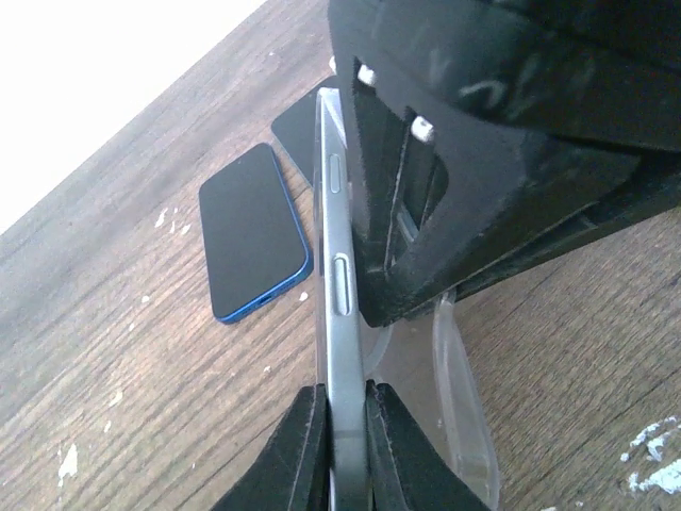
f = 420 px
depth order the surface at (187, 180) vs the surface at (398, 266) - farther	the surface at (187, 180)
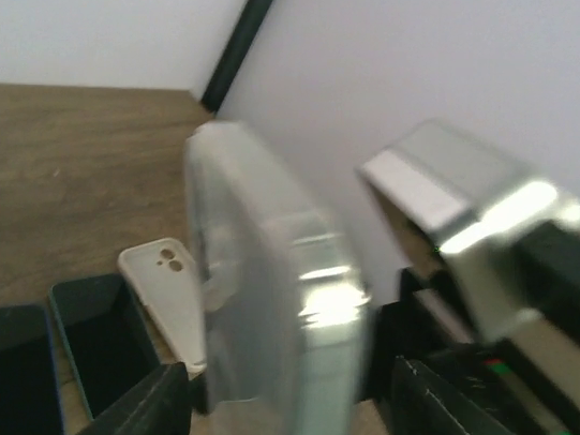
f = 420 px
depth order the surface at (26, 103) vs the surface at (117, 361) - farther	the surface at (26, 103)
